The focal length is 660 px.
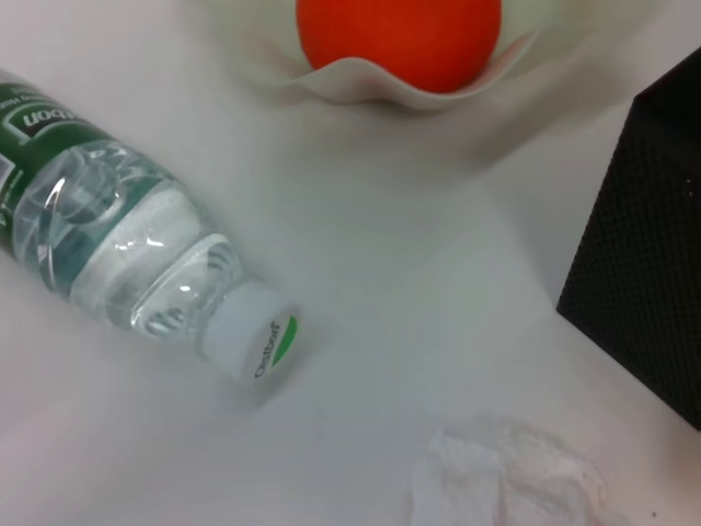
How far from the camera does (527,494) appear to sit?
0.718 ft

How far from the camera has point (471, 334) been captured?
0.816 feet

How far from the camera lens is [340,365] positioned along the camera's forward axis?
0.25 metres

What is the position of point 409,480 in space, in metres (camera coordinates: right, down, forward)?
(0.017, 0.073, 0.225)

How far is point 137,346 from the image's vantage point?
0.26m

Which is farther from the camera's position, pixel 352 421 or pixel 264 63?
pixel 264 63

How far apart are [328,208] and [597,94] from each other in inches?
5.17

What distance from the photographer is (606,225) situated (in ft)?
0.62

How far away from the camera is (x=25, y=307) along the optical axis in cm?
27.5

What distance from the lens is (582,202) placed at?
272 mm

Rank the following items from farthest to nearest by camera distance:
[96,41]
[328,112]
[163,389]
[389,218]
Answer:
[96,41]
[328,112]
[389,218]
[163,389]

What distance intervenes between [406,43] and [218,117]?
10.1cm

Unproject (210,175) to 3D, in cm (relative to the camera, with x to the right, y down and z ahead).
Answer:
(-6.6, -4.0, 29.9)

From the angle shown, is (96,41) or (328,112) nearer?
(328,112)

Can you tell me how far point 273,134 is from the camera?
0.31 meters

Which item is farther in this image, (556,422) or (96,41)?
(96,41)

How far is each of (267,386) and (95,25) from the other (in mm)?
232

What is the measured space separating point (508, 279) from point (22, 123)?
189 mm

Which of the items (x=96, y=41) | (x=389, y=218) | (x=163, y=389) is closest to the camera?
(x=163, y=389)

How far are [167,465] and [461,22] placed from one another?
0.20m

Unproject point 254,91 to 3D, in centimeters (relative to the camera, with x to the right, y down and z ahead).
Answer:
(-5.0, -8.4, 32.3)

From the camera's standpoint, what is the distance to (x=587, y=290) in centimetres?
22.0

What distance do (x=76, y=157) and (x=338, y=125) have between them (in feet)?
0.39
